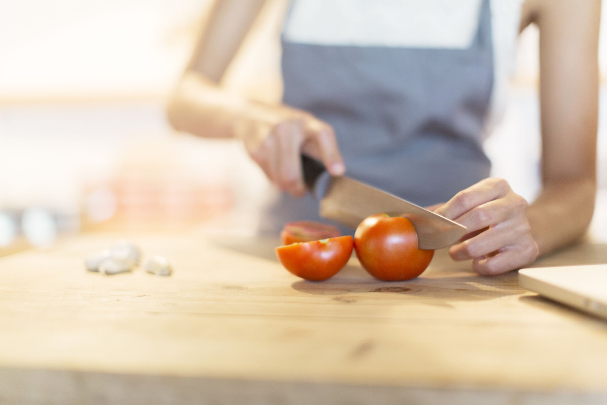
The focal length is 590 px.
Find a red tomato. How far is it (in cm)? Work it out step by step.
Location: (316, 257)
Endpoints: (280, 262), (351, 252)
Span in the image = √((351 - 280)² + (262 - 252)²) = 72 px
Real span ≈ 6.5 cm
Distance from the camera = focal length · real span / span in the image = 590 · 6.5 / 72 = 53.3 cm
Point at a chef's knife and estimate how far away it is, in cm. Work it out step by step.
Location: (374, 201)
Endpoints: (304, 179), (459, 237)
Span in the image = √((459 - 304)² + (237 - 179)²) = 165 px
Real span ≈ 17.6 cm
Distance from the camera = focal length · real span / span in the image = 590 · 17.6 / 165 = 62.9 cm
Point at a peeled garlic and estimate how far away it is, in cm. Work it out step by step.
Location: (116, 265)
Endpoints: (99, 268), (136, 263)
Span in the image = √((136 - 99)² + (268 - 263)²) = 37 px
Real span ≈ 3.7 cm
Distance from the camera = focal length · real span / span in the image = 590 · 3.7 / 37 = 59.0 cm
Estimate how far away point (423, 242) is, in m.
0.53
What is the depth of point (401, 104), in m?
0.84
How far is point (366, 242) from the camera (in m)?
0.54
